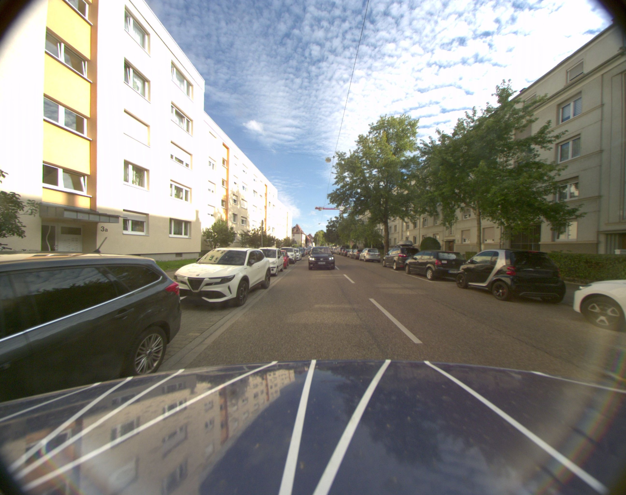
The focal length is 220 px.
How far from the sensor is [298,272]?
14.8 metres

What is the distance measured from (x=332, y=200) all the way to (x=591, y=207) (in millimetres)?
24139

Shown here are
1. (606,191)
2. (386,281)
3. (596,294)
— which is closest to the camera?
(596,294)

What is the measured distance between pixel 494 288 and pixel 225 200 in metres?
29.9

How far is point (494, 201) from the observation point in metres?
11.5

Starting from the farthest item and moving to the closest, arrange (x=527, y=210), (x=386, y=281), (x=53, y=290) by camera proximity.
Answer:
(x=527, y=210), (x=386, y=281), (x=53, y=290)

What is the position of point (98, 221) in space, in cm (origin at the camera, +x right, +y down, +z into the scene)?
(-968, -128, 987)

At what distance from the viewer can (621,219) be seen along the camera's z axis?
538 inches

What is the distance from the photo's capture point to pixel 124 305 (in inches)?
94.3

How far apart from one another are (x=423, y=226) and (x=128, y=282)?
41.7 meters

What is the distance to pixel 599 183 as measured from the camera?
47.7 ft

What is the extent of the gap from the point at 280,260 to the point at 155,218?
8.82 m

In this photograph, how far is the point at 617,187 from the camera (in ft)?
45.3

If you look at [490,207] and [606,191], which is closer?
[490,207]

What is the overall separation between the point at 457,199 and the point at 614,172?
910 cm

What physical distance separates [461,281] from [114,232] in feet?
54.7

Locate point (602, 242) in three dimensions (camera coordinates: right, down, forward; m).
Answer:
(18.83, -0.50, 14.37)

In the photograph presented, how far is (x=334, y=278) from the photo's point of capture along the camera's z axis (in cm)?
1136

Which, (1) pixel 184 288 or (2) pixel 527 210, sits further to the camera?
(2) pixel 527 210

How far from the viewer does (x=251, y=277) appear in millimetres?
6574

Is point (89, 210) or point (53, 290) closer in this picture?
point (53, 290)

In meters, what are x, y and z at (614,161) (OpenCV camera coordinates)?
(19.01, -5.58, 13.93)

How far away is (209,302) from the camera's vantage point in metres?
5.25
